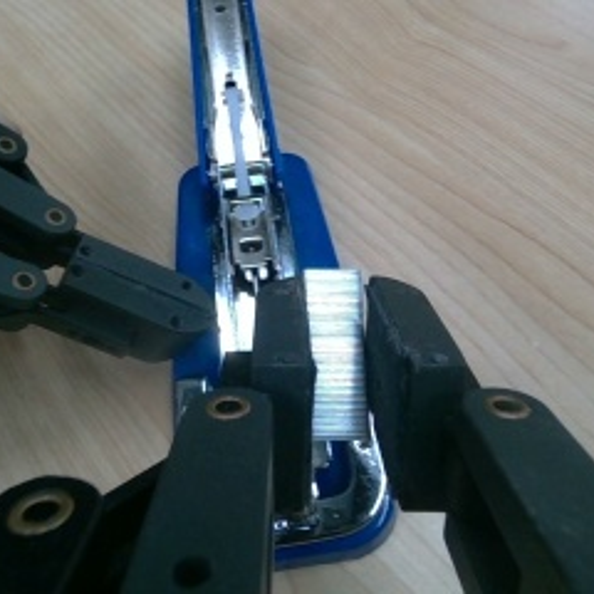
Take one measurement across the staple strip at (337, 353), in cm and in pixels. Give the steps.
Real span ≈ 3.0 cm
Endpoints: (333, 270), (343, 438)
Span in the image = √((343 - 333)² + (438 - 270)²) = 168 px
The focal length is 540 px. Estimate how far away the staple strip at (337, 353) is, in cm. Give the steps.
Distance = focal length · real span / span in the image = 540 · 3.0 / 168 = 9.6 cm
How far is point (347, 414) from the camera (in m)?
0.09
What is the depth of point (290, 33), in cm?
25.0
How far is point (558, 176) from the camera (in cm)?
20.1
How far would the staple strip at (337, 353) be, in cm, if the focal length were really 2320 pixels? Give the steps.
Distance = focal length · real span / span in the image = 2320 · 3.0 / 168 = 41.4 cm
